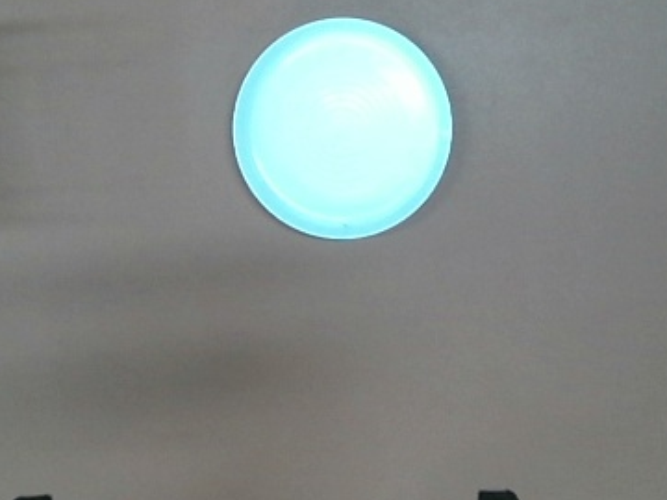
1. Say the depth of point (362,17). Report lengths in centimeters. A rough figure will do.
61cm, roughly.
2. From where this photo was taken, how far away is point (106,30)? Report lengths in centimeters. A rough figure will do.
About 61cm from the camera.
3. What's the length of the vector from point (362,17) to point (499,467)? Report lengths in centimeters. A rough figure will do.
That's roughly 43cm.
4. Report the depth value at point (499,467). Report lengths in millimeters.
Approximately 671mm.
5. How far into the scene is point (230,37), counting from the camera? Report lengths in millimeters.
About 613mm from the camera.
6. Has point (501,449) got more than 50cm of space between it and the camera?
yep
